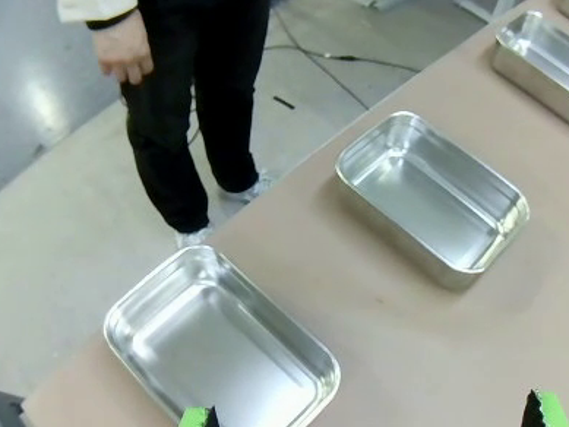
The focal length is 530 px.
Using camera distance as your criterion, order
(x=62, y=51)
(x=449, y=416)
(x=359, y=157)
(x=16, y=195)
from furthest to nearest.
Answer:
(x=62, y=51) → (x=16, y=195) → (x=359, y=157) → (x=449, y=416)

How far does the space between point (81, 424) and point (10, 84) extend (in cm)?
189.2

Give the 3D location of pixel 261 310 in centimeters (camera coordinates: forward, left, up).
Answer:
(47.3, 2.2, -8.8)

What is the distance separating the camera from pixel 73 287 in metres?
1.391

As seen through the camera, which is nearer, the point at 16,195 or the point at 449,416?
the point at 449,416

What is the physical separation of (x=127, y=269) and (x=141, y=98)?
24.79 inches

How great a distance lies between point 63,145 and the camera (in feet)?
5.584

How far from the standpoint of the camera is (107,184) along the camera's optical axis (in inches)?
63.16

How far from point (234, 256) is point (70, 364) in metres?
0.195

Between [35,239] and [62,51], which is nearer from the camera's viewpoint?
[35,239]

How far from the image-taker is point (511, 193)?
20.61 inches

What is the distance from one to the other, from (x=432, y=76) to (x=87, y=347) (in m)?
0.538

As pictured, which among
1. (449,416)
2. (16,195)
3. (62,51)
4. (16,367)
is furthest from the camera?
(62,51)

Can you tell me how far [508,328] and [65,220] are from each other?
1.371 metres

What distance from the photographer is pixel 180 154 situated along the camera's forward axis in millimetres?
1095

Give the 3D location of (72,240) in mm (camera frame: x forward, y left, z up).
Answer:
(1481, 628, -64)

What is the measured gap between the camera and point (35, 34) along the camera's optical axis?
2.120 meters

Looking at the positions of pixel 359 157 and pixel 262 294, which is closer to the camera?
pixel 262 294

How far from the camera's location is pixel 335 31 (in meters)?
2.131

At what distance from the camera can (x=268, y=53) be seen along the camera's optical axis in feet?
6.675

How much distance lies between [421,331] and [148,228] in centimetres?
114.7

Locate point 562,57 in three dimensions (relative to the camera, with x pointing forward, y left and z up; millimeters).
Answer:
(730, -425, 260)

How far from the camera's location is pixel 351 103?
189.8cm
